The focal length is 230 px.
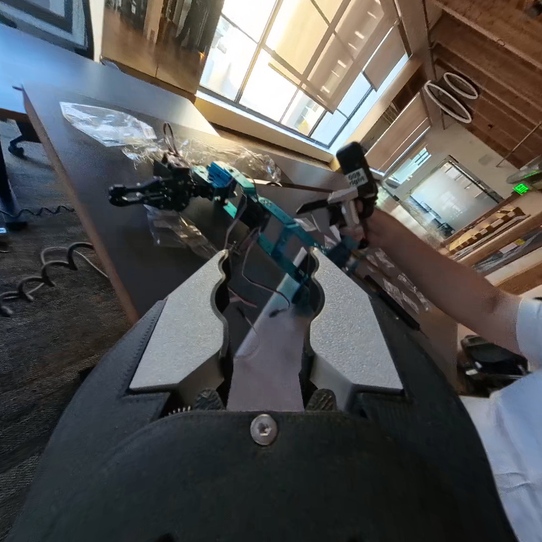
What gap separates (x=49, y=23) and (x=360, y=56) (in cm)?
510.1

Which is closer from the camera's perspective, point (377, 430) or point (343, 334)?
point (377, 430)

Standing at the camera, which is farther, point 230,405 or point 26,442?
point 26,442

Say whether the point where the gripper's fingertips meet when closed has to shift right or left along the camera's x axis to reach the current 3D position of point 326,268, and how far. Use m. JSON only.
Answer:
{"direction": "right", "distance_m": 0.028}

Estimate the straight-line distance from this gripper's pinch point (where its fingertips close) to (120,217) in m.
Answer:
0.207

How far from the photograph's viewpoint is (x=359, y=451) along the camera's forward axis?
1.83 inches

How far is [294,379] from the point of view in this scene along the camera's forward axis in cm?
24.9

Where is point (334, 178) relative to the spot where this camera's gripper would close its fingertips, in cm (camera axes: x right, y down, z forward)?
(28.8, -40.3, 87.0)

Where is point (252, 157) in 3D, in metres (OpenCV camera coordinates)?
(-0.045, -0.281, 0.565)

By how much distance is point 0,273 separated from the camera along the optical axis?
40.39 inches

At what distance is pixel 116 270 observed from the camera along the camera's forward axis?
221mm

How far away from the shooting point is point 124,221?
0.851ft

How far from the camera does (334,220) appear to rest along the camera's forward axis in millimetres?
436

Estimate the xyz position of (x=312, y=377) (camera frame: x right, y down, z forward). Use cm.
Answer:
(1.3, 3.5, 7.4)

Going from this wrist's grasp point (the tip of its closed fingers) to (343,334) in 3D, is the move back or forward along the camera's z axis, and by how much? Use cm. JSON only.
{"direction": "back", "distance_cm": 7.6}

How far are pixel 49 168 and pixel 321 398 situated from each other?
2178 millimetres

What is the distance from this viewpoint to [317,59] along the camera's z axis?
401.9cm

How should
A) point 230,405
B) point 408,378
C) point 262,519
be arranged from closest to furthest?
point 262,519 < point 408,378 < point 230,405

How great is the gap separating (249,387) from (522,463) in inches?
15.59

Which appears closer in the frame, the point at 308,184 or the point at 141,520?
the point at 141,520

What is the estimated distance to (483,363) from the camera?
2533 mm

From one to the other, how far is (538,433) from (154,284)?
52.5 cm

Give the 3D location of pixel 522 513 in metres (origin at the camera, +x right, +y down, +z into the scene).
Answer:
(0.316, 0.304, 0.285)

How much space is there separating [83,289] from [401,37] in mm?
6786

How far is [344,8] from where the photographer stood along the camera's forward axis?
3.565 meters

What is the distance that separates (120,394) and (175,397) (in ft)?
0.046

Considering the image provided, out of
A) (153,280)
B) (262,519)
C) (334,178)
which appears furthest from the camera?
(334,178)
